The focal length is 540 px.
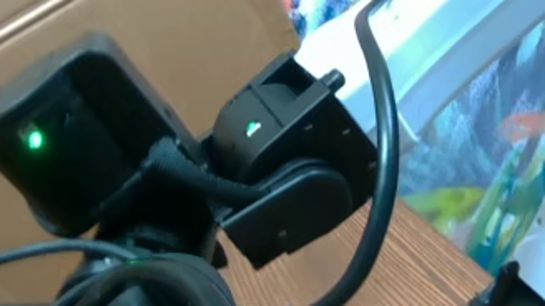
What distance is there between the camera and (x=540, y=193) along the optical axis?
3.739 feet

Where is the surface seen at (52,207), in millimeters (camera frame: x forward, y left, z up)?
(210, 87, -21)

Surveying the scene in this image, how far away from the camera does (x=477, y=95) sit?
99.5 centimetres

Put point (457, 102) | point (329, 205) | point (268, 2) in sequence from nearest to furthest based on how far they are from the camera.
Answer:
point (329, 205), point (268, 2), point (457, 102)

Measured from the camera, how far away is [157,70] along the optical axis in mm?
779

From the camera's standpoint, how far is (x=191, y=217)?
0.768 feet

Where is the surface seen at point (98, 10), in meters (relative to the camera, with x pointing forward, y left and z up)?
(0.726, 0.235, 0.191)

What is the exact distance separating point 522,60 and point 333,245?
1.761 ft

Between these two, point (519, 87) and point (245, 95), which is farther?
point (519, 87)

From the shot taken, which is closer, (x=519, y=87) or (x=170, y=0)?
(x=170, y=0)

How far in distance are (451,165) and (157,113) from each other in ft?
2.985

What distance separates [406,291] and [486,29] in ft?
1.484

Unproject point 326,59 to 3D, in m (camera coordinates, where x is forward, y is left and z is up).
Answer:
(0.236, -0.023, 0.041)

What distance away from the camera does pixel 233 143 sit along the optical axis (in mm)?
234

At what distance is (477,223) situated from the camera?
3.669 ft

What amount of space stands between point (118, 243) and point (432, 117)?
14.8 centimetres

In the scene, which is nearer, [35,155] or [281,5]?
[35,155]

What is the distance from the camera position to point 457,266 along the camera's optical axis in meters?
0.628

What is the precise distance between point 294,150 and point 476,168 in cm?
92.9

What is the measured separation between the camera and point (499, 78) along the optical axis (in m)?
0.997

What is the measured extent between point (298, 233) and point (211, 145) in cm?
6.0

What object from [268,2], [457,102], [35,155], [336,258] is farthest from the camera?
[457,102]

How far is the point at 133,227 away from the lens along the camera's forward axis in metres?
0.222
